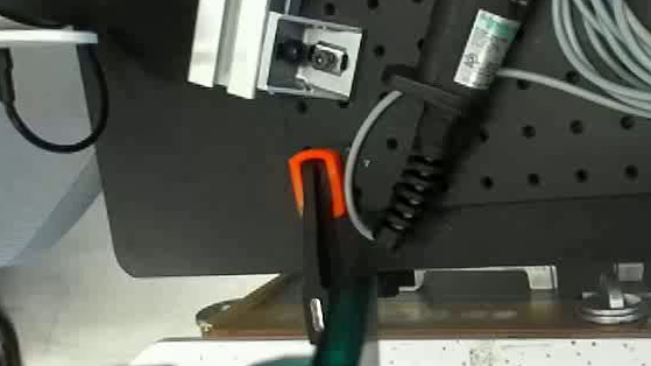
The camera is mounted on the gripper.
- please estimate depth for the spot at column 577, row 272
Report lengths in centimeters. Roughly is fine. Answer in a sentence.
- In camera coordinates, the spot at column 577, row 272 has a depth of 70 cm.
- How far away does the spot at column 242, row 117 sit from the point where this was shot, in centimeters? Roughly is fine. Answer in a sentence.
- In this image, the depth of the spot at column 242, row 117 is roughly 50 cm.
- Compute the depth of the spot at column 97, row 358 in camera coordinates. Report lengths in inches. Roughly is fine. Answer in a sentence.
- The spot at column 97, row 358 lies at roughly 57 in from the camera.
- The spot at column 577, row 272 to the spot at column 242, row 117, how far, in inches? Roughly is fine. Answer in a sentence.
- The distance of the spot at column 577, row 272 from the spot at column 242, row 117 is about 14 in.
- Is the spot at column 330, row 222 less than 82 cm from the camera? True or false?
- True
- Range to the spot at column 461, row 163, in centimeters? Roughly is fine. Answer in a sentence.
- Relative to the camera, the spot at column 461, row 163 sits at a depth of 44 cm.
